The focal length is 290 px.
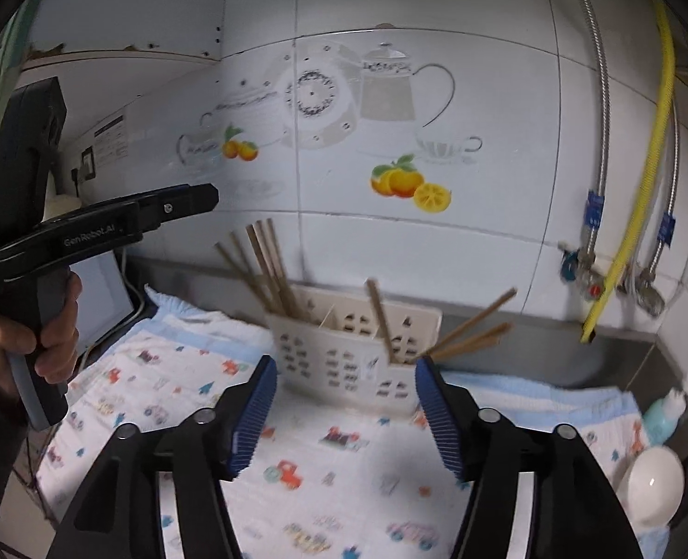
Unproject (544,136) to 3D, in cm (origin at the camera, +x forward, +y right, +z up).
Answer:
(24.3, 23.5, 17.0)

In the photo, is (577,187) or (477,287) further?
(477,287)

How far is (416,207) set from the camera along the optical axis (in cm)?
33.8

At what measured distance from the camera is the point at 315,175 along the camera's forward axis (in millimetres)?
356

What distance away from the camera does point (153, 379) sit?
0.38 meters

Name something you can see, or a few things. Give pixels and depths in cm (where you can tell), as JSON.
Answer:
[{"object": "white rounded bowl", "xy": [655, 484]}, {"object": "holder", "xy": [354, 349], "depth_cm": 28.9}, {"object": "cartoon-print cloth", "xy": [299, 460], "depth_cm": 28.5}]

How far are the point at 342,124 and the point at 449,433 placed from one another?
33.9 cm

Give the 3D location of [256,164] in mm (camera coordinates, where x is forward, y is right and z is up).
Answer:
(371, -124, 164)

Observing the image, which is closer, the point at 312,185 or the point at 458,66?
the point at 458,66

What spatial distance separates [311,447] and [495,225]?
35.5 cm

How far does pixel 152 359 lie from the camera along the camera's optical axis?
416mm

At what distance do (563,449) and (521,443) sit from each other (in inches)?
0.57

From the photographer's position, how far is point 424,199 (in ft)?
1.08

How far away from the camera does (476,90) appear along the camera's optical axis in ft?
0.81

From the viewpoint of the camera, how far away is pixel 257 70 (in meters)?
0.30

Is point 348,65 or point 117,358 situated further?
point 117,358

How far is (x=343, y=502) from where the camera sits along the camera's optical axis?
0.780ft

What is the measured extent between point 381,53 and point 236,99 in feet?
0.69
